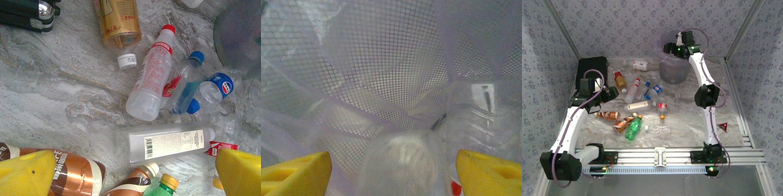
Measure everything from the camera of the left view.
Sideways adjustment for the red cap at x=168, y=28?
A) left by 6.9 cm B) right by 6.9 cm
B
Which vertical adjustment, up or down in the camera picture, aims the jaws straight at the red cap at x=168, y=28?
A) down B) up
B
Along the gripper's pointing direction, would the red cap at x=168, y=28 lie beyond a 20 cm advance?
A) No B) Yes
B
